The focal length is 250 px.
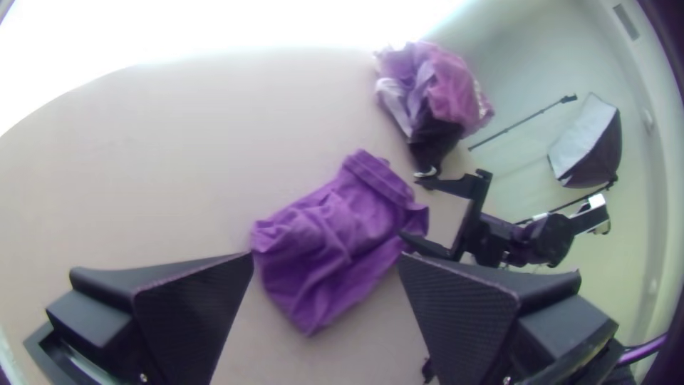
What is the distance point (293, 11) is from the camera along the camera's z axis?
1.657 ft

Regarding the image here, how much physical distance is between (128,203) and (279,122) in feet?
0.838

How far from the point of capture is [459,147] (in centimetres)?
70.6

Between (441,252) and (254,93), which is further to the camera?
(254,93)

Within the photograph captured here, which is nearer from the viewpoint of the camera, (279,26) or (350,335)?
(350,335)

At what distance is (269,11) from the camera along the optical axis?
0.463 m

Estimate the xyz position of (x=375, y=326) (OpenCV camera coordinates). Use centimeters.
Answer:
(8.0, 20.6, 34.7)

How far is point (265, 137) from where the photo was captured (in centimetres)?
35.4

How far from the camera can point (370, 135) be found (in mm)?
479

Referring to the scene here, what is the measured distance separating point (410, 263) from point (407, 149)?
0.484 meters

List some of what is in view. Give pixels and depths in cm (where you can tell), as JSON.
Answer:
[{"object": "t-shirt", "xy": [343, 249], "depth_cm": 30.1}, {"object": "table", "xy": [177, 157], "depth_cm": 27.7}, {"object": "softbox", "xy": [588, 143]}]

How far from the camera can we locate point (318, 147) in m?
0.401

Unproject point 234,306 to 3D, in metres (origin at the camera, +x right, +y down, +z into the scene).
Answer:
(-0.036, 0.044, 0.088)

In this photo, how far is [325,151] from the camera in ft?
1.328

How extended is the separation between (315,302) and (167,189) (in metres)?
0.235

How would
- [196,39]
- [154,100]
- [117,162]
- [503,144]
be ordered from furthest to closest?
1. [503,144]
2. [196,39]
3. [154,100]
4. [117,162]

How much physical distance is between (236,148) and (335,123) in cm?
19.7

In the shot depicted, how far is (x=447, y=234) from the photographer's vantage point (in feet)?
1.708
